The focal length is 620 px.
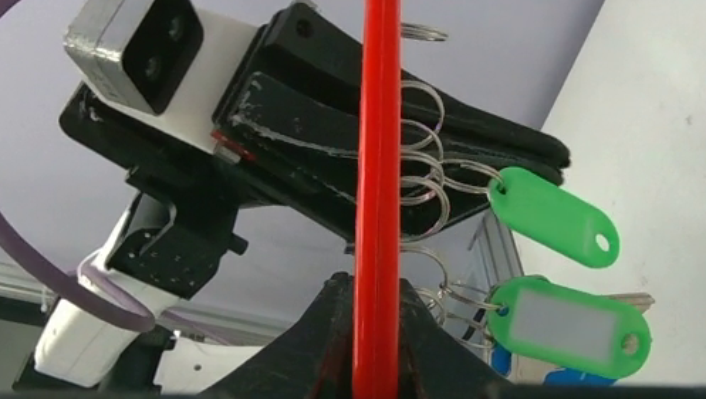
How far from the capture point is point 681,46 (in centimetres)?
46.2

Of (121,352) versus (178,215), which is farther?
(121,352)

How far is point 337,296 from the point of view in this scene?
4.63 inches

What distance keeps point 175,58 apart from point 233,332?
685mm

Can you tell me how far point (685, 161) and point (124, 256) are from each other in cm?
38.0

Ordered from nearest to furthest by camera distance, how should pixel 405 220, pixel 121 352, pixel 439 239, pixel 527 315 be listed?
1. pixel 527 315
2. pixel 405 220
3. pixel 121 352
4. pixel 439 239

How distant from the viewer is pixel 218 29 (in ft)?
0.831

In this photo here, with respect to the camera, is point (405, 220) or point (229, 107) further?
point (405, 220)

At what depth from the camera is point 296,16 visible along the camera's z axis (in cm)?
24.5

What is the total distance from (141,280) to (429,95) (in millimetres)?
234

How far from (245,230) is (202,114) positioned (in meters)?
0.573

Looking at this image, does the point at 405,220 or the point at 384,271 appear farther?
the point at 405,220

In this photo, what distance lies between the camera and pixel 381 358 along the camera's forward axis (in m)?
0.086

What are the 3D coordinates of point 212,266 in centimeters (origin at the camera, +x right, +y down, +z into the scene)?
(-8.2, 4.0, 36.8)

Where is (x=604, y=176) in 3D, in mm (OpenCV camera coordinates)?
(221, -20, 531)

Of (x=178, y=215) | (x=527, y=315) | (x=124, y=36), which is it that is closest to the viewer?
(x=527, y=315)

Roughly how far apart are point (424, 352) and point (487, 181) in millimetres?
148

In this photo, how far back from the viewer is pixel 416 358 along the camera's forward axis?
0.087 metres

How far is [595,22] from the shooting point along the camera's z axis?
64.5 cm

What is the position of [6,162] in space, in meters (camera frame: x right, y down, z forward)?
(-0.420, -0.045, 0.765)

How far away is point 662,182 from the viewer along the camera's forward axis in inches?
17.53

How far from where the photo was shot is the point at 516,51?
2.183 ft

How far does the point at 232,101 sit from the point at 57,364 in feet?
1.164
